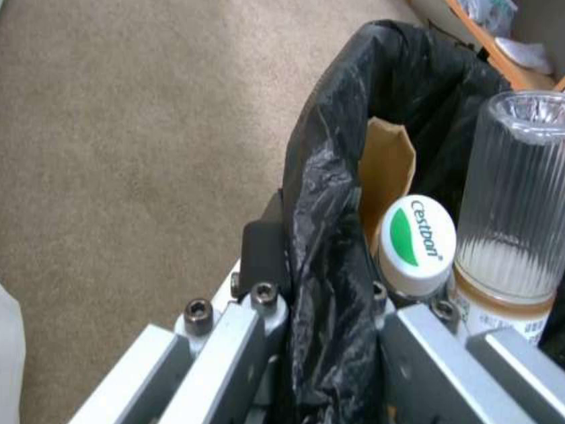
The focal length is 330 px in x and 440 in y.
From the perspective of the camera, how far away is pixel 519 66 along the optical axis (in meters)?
1.039

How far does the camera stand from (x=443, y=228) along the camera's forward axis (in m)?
0.132

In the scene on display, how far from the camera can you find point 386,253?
0.132 m

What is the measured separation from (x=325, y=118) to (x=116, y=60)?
606 mm

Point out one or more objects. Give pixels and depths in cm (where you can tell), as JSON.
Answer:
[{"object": "white-green cap", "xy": [416, 241], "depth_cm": 13.0}, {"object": "clear ribbed bottle", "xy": [523, 198]}]

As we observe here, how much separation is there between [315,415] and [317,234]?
0.038 metres

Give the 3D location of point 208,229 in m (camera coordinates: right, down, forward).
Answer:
(-0.114, 0.020, 0.506)

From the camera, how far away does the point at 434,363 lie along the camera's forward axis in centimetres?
7.0

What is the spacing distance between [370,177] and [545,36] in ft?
4.303

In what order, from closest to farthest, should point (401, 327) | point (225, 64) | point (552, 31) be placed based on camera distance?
point (401, 327) → point (225, 64) → point (552, 31)

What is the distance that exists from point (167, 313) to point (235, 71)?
1.511 feet

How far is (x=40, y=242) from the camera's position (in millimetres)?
391

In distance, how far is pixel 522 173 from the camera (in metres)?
0.147

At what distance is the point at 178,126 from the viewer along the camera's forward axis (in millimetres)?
583

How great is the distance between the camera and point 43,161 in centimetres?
44.2

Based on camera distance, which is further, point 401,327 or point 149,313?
point 149,313

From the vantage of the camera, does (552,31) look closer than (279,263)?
No

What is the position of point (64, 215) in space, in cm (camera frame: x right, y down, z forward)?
(-28.9, 0.3, 41.9)
